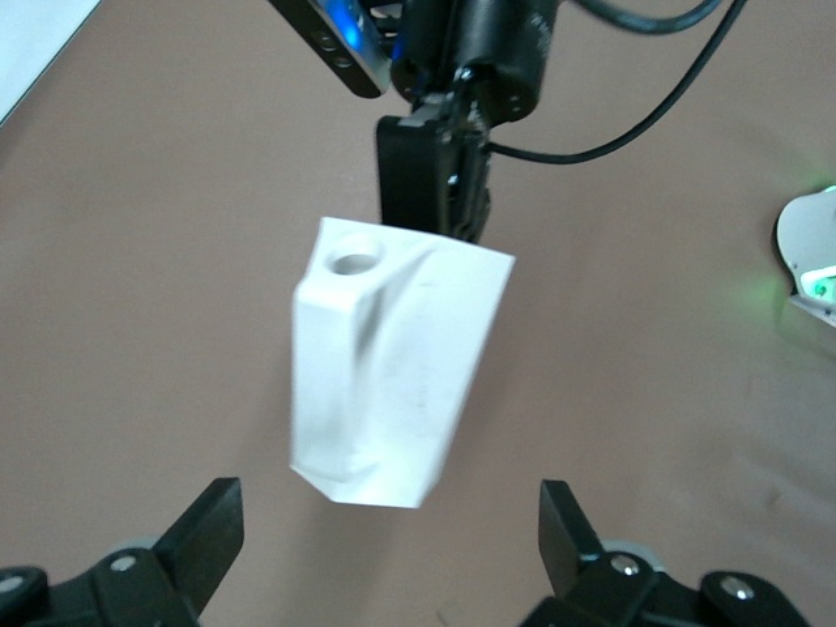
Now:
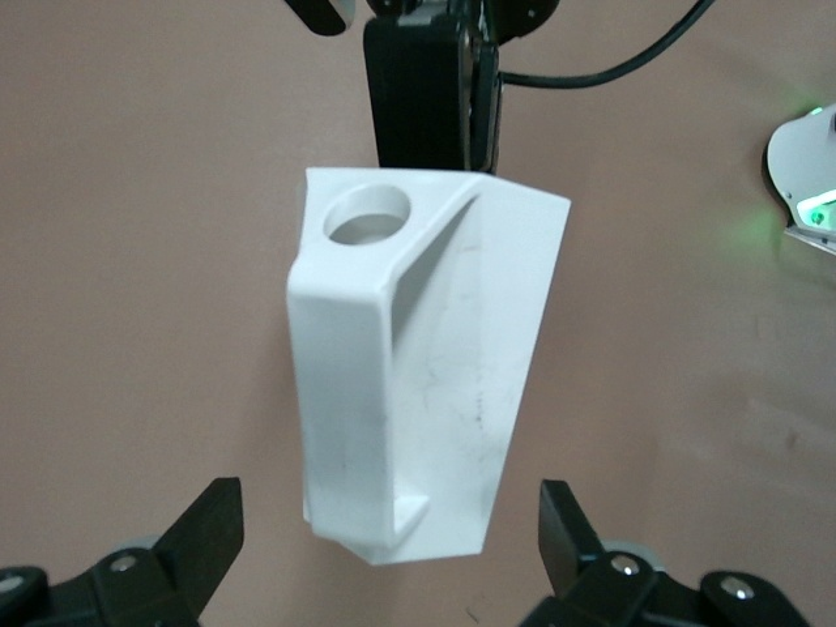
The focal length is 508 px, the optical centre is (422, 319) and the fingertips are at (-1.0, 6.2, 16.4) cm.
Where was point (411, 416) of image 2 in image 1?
[371, 397]
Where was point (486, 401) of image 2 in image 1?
[430, 394]
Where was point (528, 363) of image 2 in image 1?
[466, 373]
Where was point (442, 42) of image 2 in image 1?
[427, 140]
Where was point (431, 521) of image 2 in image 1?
[380, 476]
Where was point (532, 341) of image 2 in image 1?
[471, 356]
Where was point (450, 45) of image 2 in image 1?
[432, 143]
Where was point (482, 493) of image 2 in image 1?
[422, 461]
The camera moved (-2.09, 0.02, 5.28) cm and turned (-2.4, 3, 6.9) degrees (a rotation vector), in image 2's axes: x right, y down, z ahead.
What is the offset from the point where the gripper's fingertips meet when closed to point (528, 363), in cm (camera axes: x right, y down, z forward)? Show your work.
Match in image 1: (466, 373)
Lens distortion: small
With the camera's turn undone = (466, 373) rotated by (2.4, -3, -6.9) degrees = (444, 347)
Parallax in x = 444 - 528 = -84 px
Pixels from centre = 444 - 422 = 22 px
Depth = (focal length * move right - pixels from centre * move ahead) / parallax = (508 * (-2.09) - 22 * 5.28) / (-84) = (-1061.72 - 116.16) / (-84) = -1177.88 / (-84) = 14.0 cm
Right of the camera = (x - centre x) * depth / focal length = (528 - 422) * 14.0 / 508 = 2.9 cm
Down from the camera = (y - centre y) * depth / focal length = (363 - 319) * 14.0 / 508 = 1.2 cm
Offset = (right, down, depth) - fingertips = (2.9, 1.2, 14.0) - (-1.0, 6.2, 16.4) = (3.9, -5.0, -2.4) cm
Between the fingers? no
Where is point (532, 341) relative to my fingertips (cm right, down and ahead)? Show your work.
Match in image 1: (471, 356)
Lens distortion: small
With the camera's turn undone = (471, 356) rotated by (2.4, -3, -6.9) degrees = (447, 330)
Parallax in x = 447 - 532 = -85 px
Pixels from centre = 447 - 422 = 25 px
Depth = (focal length * move right - pixels from centre * move ahead) / parallax = (508 * (-2.09) - 25 * 5.28) / (-85) = (-1061.72 - 132) / (-85) = -1193.72 / (-85) = 14.0 cm
Right of the camera = (x - centre x) * depth / focal length = (532 - 422) * 14.0 / 508 = 3.0 cm
Down from the camera = (y - centre y) * depth / focal length = (341 - 319) * 14.0 / 508 = 0.6 cm
Offset = (right, down, depth) - fingertips = (3.0, 0.6, 14.0) - (-1.0, 6.2, 16.4) = (4.0, -5.6, -2.4) cm
Between the fingers? no
